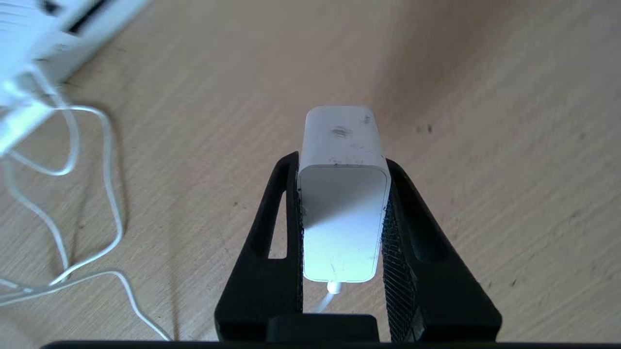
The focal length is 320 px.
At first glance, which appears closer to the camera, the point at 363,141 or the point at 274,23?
the point at 363,141

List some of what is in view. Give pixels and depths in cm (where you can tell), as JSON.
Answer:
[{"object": "wooden desk", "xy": [484, 145], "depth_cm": 18.6}, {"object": "thin white cord", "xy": [110, 187]}, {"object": "adapter", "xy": [342, 194], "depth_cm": 10.2}]

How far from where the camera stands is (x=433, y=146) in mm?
191

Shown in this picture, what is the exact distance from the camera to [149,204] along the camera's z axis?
224mm

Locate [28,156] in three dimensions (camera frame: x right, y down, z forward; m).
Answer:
(-0.203, -0.017, 0.223)

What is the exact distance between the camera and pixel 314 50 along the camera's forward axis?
0.190m

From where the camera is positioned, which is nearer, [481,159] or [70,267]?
[481,159]

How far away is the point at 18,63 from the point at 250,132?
14.9 centimetres

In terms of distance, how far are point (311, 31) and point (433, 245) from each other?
0.152 m

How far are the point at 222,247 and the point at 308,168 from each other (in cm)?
14.7

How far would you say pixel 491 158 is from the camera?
0.186 m

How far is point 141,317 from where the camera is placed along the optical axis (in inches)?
9.34

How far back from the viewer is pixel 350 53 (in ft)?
0.618

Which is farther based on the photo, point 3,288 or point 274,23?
point 3,288

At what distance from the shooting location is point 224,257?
0.221 meters

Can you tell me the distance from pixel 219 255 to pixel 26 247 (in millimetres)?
154

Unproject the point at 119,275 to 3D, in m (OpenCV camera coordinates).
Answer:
(-0.145, 0.072, 0.235)

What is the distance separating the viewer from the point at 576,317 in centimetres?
19.4
